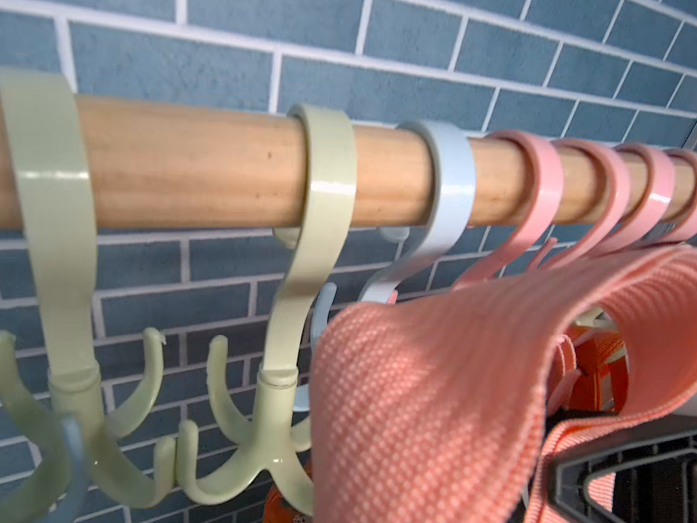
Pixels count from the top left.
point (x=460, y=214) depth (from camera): 127 millimeters
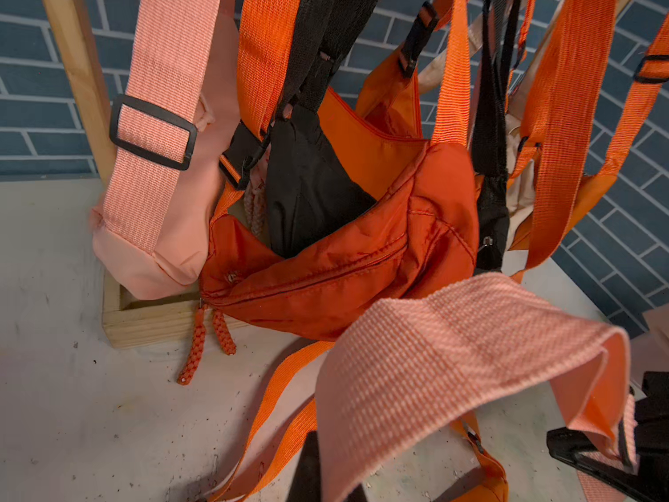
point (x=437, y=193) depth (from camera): 213 millimeters
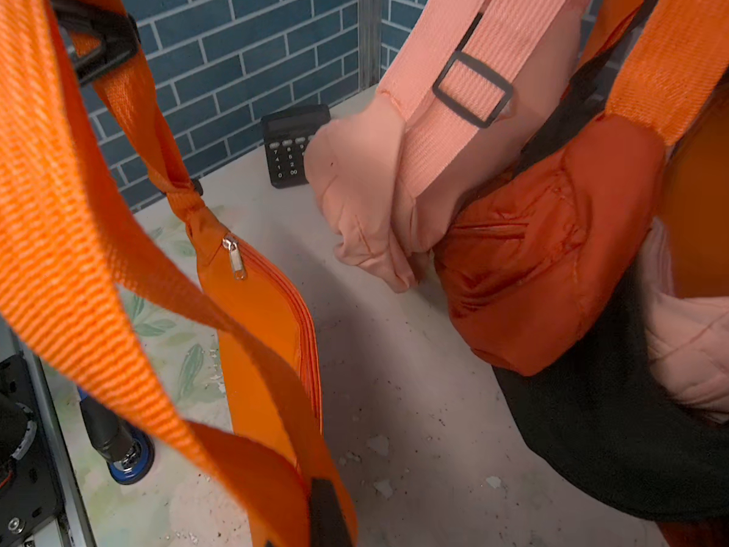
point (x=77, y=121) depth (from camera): 55 millimeters
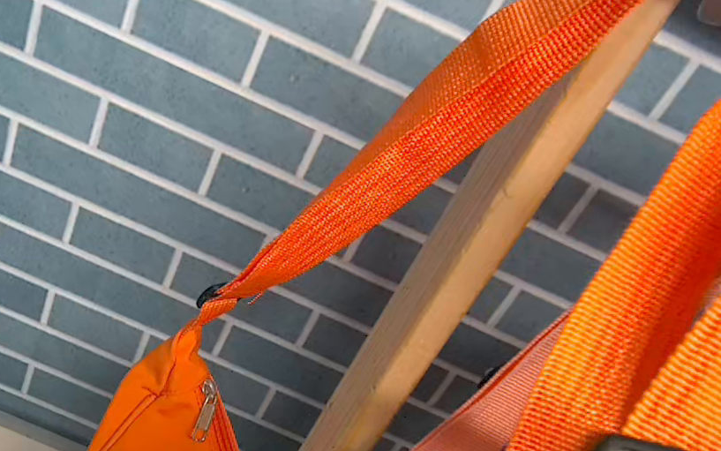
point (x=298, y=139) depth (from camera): 453 millimeters
